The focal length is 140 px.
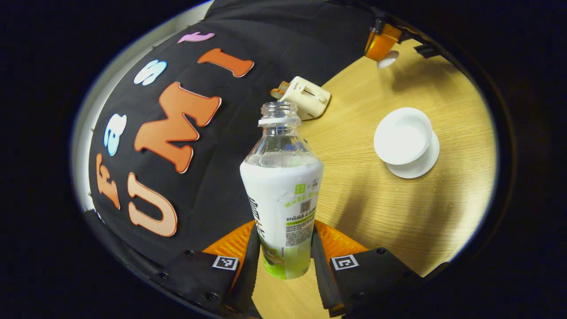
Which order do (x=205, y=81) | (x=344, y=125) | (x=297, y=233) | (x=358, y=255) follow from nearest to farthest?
(x=358, y=255) → (x=297, y=233) → (x=344, y=125) → (x=205, y=81)

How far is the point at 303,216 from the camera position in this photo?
9.0 centimetres

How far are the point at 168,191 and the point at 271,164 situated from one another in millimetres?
579

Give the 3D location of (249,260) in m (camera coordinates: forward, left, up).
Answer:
(0.072, 0.023, -0.074)

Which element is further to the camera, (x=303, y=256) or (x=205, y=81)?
(x=205, y=81)

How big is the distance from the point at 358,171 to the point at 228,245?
275mm

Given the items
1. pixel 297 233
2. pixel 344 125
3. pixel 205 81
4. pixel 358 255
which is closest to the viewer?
pixel 358 255

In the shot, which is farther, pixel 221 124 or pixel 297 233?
pixel 221 124

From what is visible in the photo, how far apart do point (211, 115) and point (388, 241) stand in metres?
0.68

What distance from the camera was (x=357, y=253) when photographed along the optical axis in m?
0.07

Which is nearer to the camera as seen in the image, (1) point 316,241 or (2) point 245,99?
(1) point 316,241

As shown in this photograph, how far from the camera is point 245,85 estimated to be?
55.6 centimetres

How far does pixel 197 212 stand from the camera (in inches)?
18.33

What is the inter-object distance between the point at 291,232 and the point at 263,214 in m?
0.03

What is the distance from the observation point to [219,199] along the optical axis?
512 mm

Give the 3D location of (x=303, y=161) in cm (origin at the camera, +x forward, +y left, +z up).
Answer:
(8.3, -1.2, 0.1)

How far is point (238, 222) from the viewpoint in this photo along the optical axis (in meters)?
0.54

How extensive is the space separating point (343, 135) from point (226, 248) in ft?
1.27

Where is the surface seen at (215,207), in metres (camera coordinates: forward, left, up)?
(0.500, 0.279, -0.203)

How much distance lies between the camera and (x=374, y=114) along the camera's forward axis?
0.28 meters

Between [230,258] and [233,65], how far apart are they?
2.686ft

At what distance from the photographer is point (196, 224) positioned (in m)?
0.46

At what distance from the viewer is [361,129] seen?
0.31 metres
